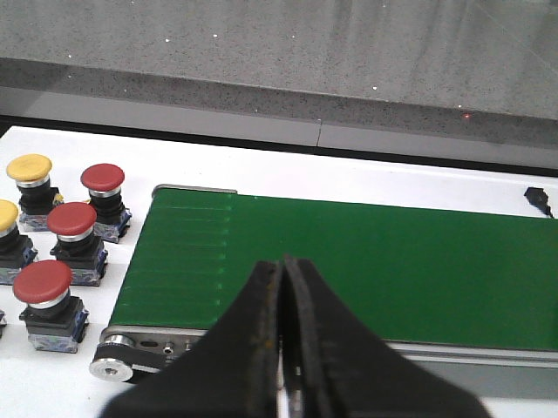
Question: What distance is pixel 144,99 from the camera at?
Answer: Roughly 56.1 centimetres from the viewpoint.

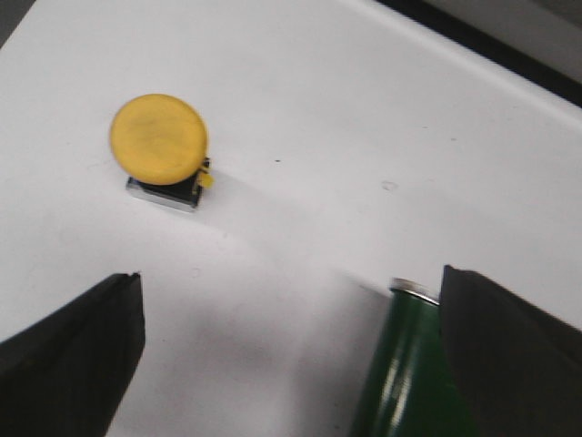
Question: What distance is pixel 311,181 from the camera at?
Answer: Roughly 26.8 centimetres from the viewpoint.

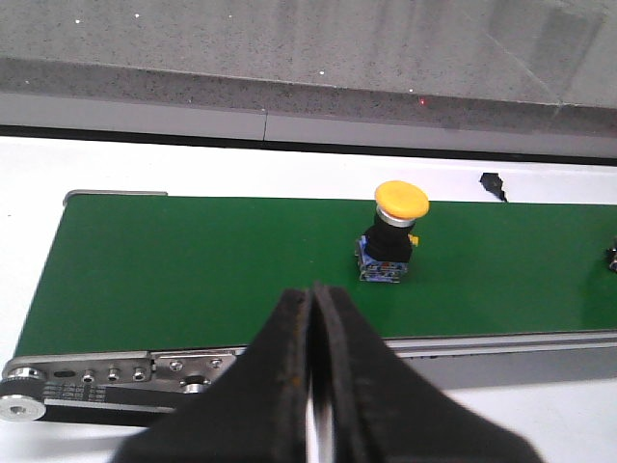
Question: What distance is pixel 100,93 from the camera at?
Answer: Roughly 52.6 centimetres from the viewpoint.

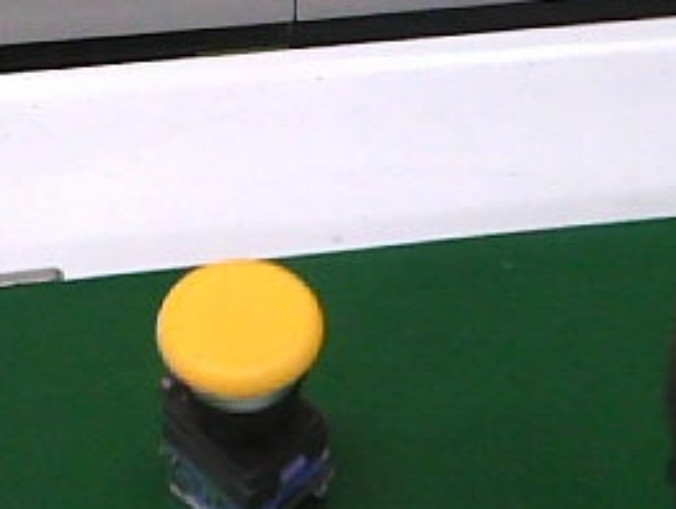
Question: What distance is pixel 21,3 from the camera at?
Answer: Roughly 54.0 centimetres from the viewpoint.

